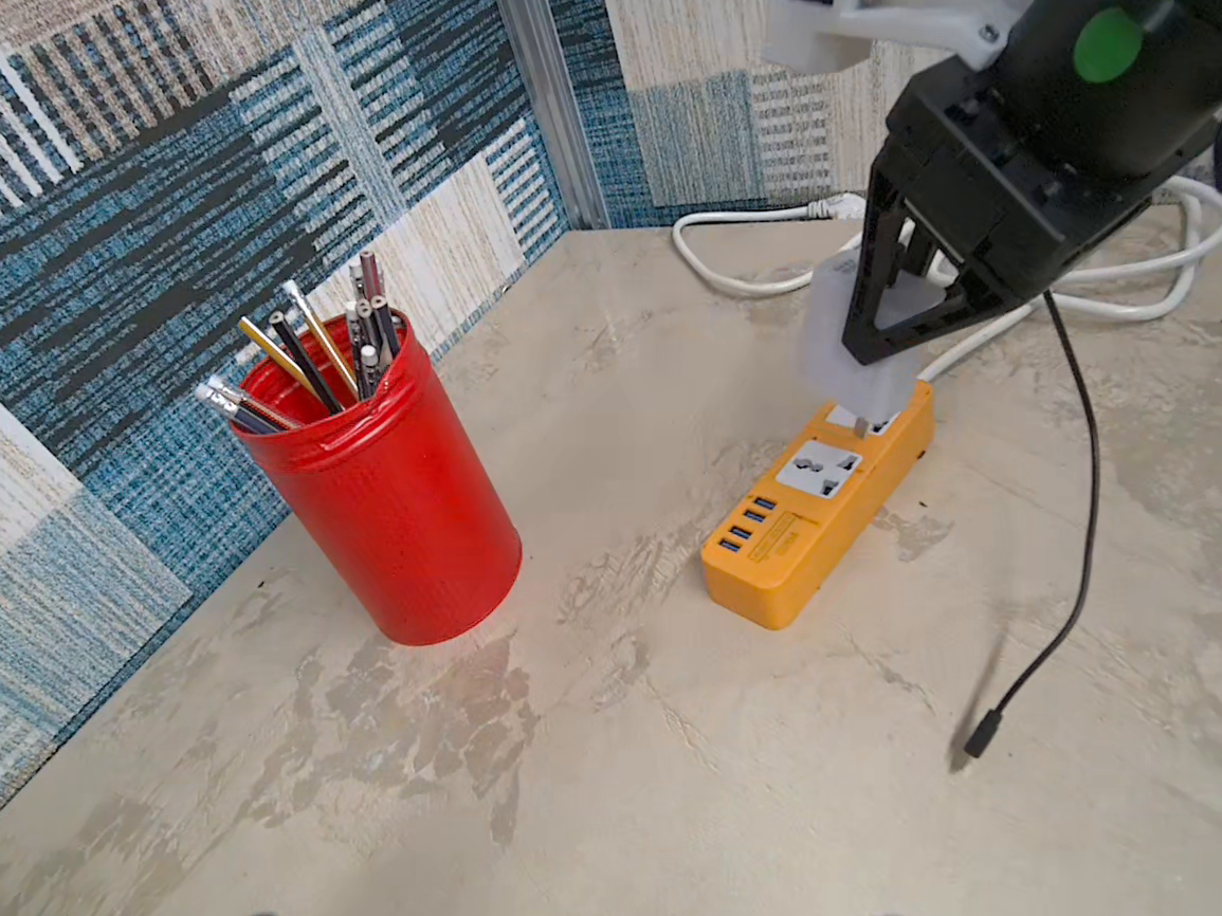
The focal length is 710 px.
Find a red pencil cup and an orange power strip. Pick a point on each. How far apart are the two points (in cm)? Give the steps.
Red pencil cup: at (382, 481), depth: about 35.4 cm
Orange power strip: at (826, 486), depth: about 36.5 cm
Gap in the image plane: about 22.5 cm
Depth gap = 36.5 - 35.4 = 1.1 cm
Total distance = sqrt(gap in the image plane^2 + depth gap^2) = sqrt(22.5^2 + 1.1^2) = 22.5 cm
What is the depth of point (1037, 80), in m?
0.196
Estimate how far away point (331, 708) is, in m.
0.422
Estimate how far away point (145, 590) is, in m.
0.537
